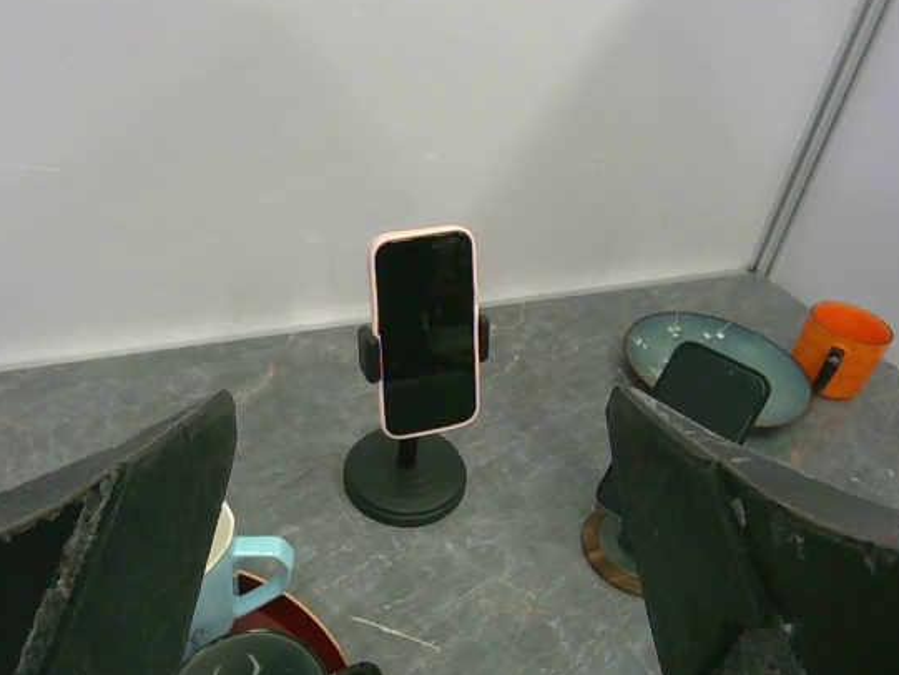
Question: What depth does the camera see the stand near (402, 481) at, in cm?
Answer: ~57.4 cm

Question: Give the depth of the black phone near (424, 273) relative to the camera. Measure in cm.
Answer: ~44.0 cm

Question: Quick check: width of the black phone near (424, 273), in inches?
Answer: ~2.9 in

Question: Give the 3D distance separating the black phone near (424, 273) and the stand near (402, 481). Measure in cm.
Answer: ~21.9 cm

